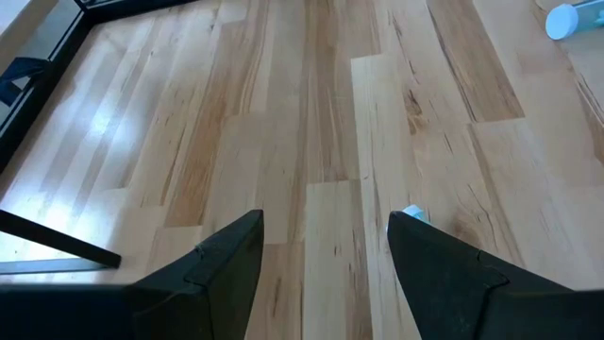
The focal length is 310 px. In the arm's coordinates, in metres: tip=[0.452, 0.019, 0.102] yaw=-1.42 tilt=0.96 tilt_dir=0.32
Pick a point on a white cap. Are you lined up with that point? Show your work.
White cap: pixel (562, 17)
Where the gripper would land if it went straight down: (361, 293)
Error right in the picture ≈ 0.193 m
Error up in the picture ≈ 0.206 m
Picture right, in the arm's axes = (cos(yaw), sin(yaw)) = (cos(-1.42), sin(-1.42)) = (0.150, -0.989)
Picture up, in the arm's axes = (-sin(yaw), cos(yaw)) = (0.989, 0.150)
Move = error right · picture right + error up · picture up = 0.193 · (0.150, -0.989) + 0.206 · (0.989, 0.150) = (0.233, -0.160) m
New position = tip + move = (0.452, 0.019) + (0.233, -0.160) = (0.685, -0.141) m
Length of the move = √(0.233² + (-0.160)²) = 0.283 m
Lined up (within 0.02 m)? 0.283 ≥ 0.02, so no
